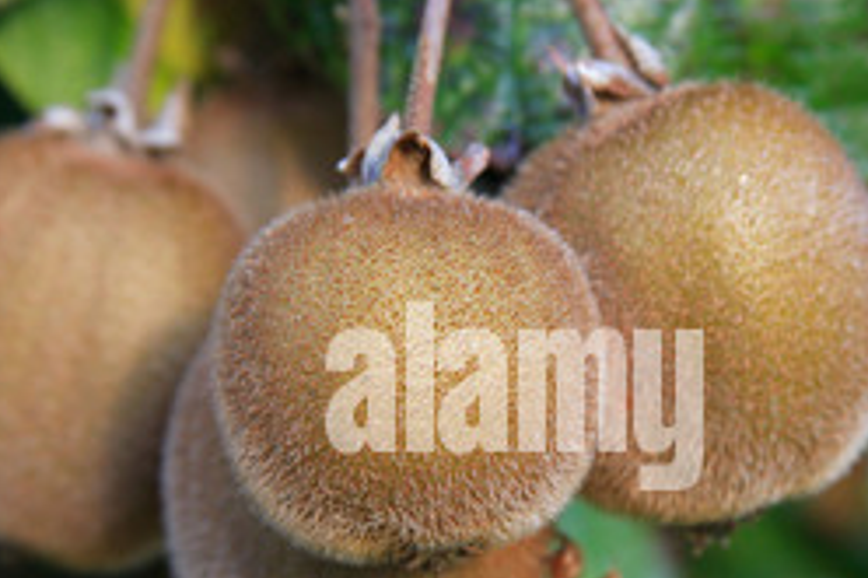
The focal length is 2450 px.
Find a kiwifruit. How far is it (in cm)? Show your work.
Location: (733, 278)
Endpoints: (659, 92), (810, 492)
Size in pixels = sqrt((810 - 659)^2 + (492 - 92)^2) = 428 px
True size ≈ 5.1 cm
Distance from the camera = focal length * true size / size in pixels = 2450 * 5.1 / 428 = 29.2 cm
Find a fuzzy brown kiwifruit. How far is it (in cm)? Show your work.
Location: (43, 338)
Endpoints: (1, 541), (85, 138)
Size in pixels = sqrt((85 - 1)^2 + (541 - 138)^2) = 412 px
True size ≈ 5.5 cm
Distance from the camera = focal length * true size / size in pixels = 2450 * 5.5 / 412 = 32.7 cm
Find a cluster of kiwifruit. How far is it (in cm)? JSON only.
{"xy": [239, 387], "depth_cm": 28.0}
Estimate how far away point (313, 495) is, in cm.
27.8
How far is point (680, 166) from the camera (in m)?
0.294
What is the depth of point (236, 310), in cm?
28.1
